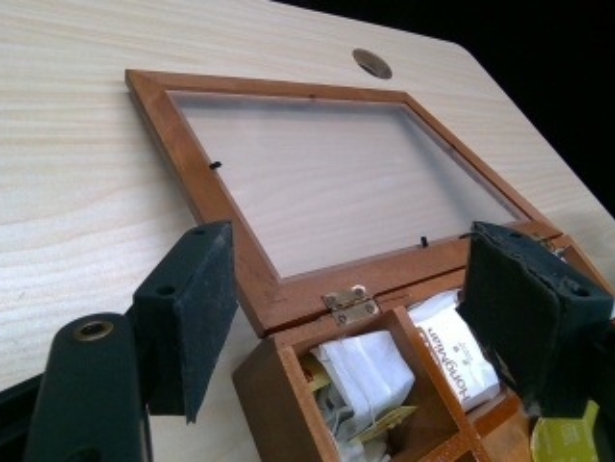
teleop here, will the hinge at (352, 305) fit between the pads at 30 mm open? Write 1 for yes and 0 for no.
1
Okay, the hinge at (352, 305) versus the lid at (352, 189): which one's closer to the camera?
hinge
